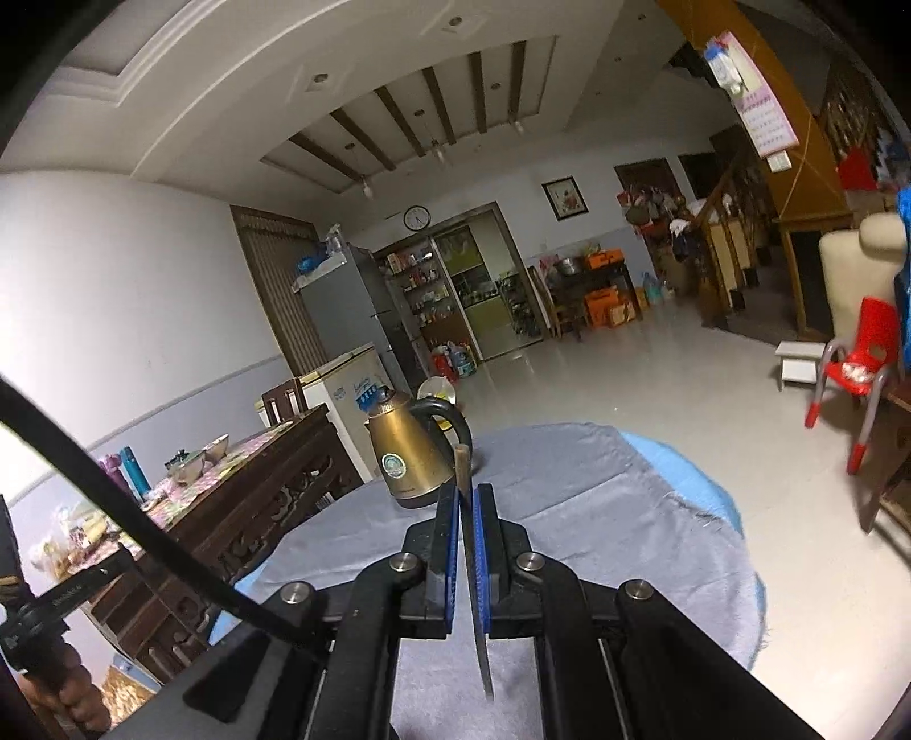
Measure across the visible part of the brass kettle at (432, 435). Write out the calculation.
True size ≈ 18.3 cm
Edges: (376, 456), (466, 423)
Size in the image = √((466 − 376)² + (456 − 423)²) = 96 px
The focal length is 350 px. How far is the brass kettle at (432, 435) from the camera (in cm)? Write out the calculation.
Depth = focal length × true size ÷ size in the image = 350 × 18.3 ÷ 96 = 66.7 cm
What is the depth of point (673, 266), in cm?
375.2
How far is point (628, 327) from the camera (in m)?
3.489
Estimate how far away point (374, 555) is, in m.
0.544
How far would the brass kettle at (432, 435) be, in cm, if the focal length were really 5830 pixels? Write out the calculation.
Depth = focal length × true size ÷ size in the image = 5830 × 18.3 ÷ 96 = 1111.3 cm
